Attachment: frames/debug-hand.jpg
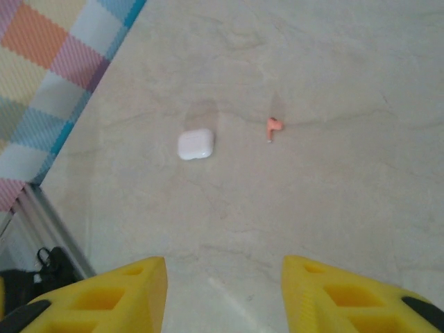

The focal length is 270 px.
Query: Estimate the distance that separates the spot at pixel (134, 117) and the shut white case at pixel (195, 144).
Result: 172 mm
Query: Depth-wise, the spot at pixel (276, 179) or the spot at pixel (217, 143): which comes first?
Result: the spot at pixel (276, 179)
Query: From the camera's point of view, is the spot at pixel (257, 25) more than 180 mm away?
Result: yes
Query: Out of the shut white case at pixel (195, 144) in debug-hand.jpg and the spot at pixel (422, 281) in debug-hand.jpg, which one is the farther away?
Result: the shut white case at pixel (195, 144) in debug-hand.jpg
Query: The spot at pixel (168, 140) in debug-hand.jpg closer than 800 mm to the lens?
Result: yes
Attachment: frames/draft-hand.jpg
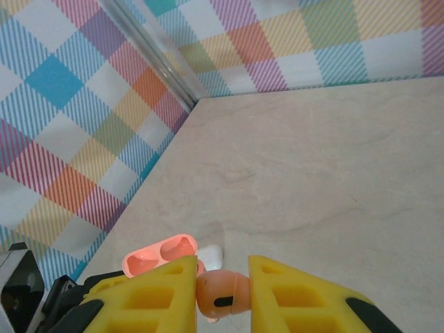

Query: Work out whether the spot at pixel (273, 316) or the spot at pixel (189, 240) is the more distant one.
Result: the spot at pixel (189, 240)
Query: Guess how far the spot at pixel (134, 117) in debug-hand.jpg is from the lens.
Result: 507 mm
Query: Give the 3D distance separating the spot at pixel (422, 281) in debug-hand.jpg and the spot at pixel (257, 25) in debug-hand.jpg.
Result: 389 mm
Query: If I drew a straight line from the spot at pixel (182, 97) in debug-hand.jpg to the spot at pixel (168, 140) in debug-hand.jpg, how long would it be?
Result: 78 mm
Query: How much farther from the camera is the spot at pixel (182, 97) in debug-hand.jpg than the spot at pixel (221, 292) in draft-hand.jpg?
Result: 377 mm
